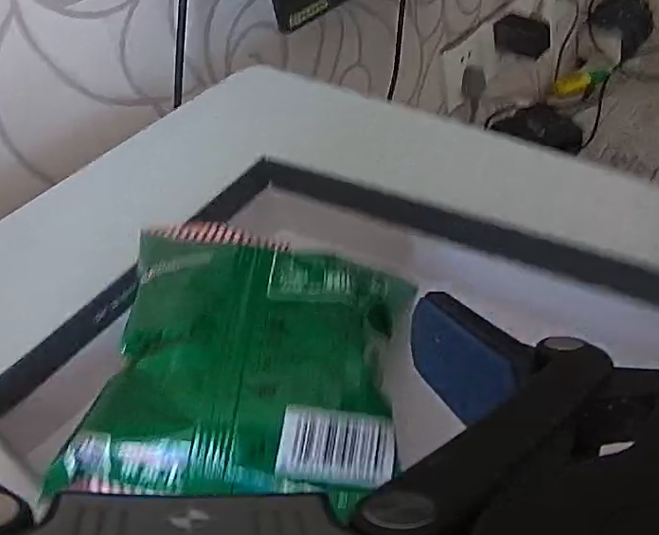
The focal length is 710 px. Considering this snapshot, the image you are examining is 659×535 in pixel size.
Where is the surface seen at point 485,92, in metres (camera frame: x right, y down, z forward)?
(0.238, -0.252, 1.031)

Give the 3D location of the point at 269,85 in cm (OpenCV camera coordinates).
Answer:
(-4.2, -12.8, 49.4)

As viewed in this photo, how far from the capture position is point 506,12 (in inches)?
39.22

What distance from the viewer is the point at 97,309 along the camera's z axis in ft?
0.907

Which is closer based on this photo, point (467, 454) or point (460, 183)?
point (467, 454)

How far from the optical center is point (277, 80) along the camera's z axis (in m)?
0.498

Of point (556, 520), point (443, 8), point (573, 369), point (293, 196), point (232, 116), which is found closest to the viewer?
point (556, 520)

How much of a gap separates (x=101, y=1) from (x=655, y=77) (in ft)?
3.277

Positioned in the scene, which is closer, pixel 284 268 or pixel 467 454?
pixel 467 454

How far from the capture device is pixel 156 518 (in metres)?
0.064

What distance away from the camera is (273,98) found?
47.9 centimetres

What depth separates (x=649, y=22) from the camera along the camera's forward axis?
4.016 ft

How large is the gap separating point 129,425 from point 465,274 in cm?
15.2

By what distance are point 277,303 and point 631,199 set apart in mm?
203

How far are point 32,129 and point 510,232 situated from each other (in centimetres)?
41.7

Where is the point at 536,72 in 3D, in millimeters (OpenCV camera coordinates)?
(349, -305, 1116)

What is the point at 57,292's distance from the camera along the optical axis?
14.09 inches

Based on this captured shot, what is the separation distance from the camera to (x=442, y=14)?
0.881m

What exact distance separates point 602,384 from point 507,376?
0.055 feet

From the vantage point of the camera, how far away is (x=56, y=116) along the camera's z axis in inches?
21.52

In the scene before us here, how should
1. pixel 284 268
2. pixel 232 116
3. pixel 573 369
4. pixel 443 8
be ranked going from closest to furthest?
pixel 573 369, pixel 284 268, pixel 232 116, pixel 443 8

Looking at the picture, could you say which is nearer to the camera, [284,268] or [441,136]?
[284,268]

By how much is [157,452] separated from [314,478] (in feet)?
0.145
